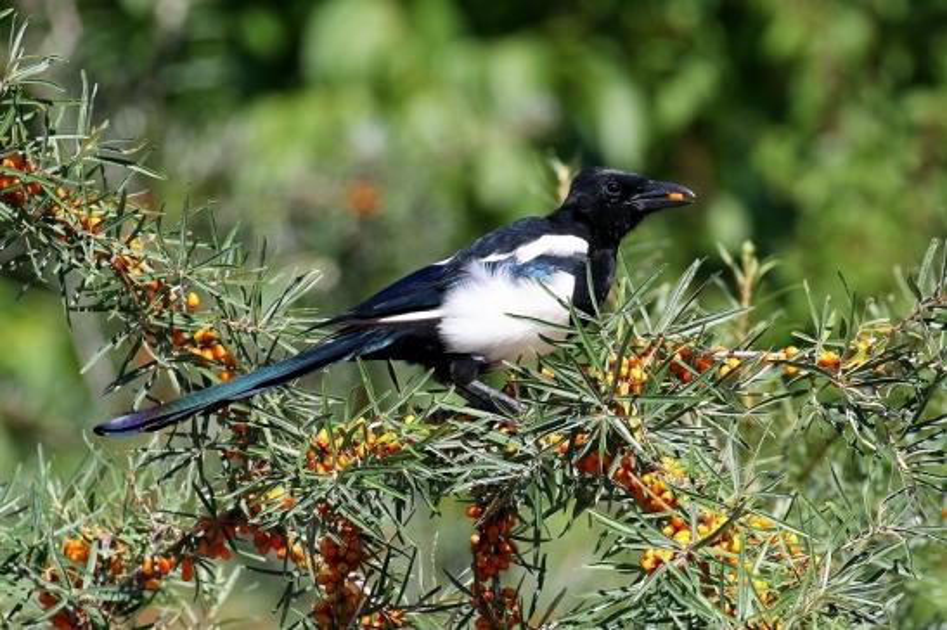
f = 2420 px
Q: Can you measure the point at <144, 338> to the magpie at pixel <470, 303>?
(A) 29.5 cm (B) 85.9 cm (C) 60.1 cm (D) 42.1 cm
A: D
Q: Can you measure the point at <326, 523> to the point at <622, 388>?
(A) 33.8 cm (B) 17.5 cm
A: B
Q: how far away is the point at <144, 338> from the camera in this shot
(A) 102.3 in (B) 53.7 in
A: B
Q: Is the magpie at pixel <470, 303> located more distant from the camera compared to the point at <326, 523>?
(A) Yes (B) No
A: A
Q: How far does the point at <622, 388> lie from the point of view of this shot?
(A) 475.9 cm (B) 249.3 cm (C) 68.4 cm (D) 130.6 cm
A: D
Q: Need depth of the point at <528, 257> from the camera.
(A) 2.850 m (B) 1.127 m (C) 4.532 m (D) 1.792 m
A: D
